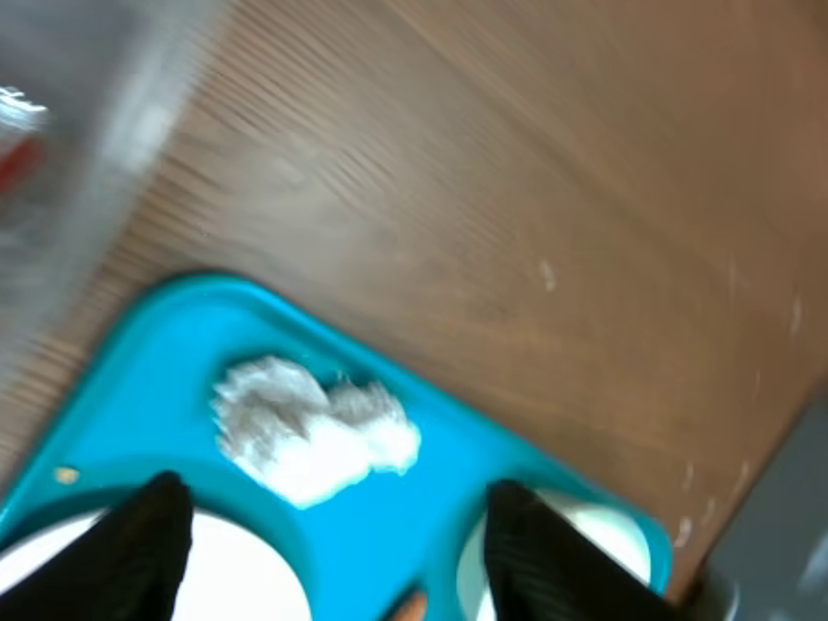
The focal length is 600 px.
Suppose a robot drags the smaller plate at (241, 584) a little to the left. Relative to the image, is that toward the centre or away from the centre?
Away from the centre
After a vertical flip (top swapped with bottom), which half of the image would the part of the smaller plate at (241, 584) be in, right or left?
Left
